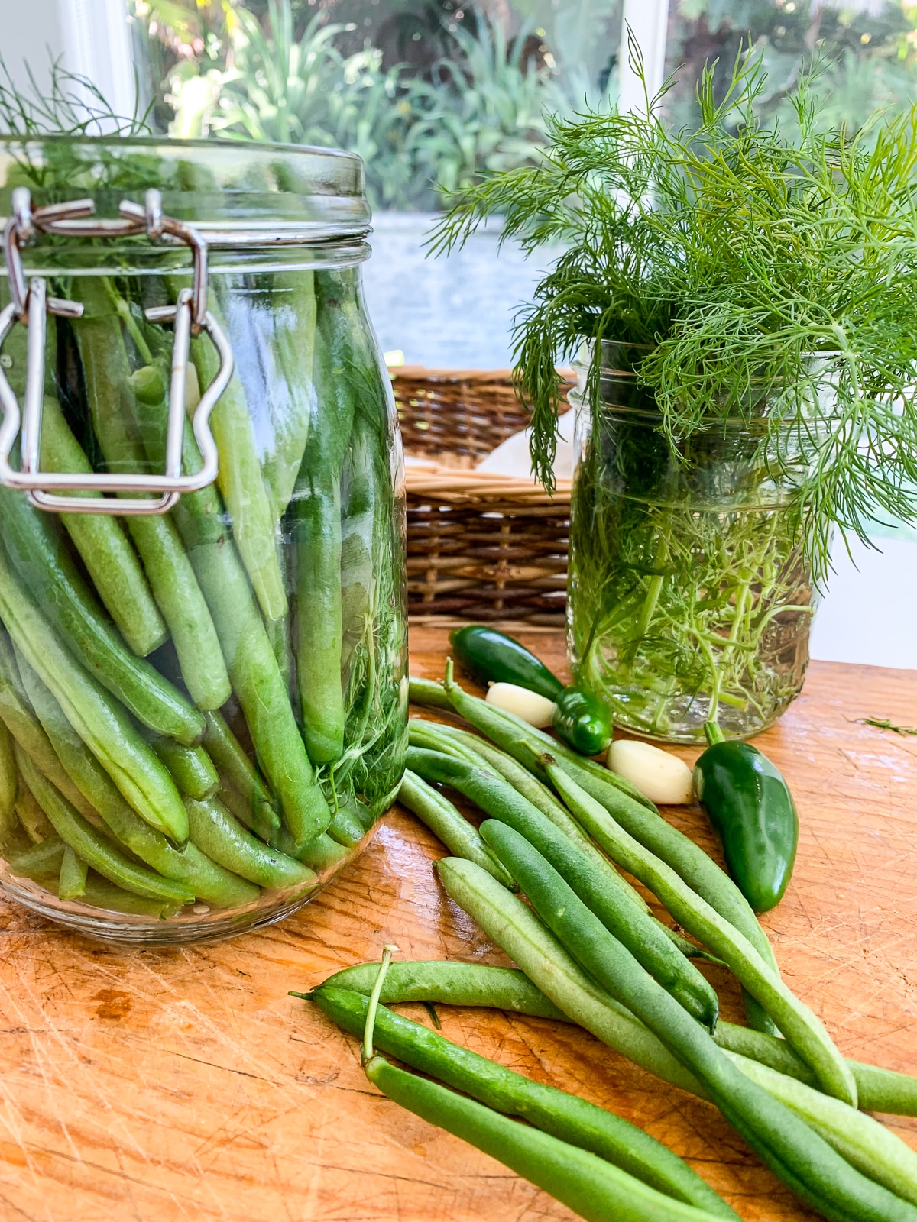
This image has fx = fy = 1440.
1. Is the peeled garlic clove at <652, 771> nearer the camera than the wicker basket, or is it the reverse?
The peeled garlic clove.
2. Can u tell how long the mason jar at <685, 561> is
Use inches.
Roughly 4.7 in.
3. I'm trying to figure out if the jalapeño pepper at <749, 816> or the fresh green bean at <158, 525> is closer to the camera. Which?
The fresh green bean.
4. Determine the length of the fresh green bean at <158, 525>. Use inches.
Roughly 3.8 in.
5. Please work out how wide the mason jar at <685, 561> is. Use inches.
Roughly 2.8 in.
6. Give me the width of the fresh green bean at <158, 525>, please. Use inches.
Roughly 0.3 in.
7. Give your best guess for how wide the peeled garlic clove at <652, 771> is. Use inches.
Roughly 0.5 in.
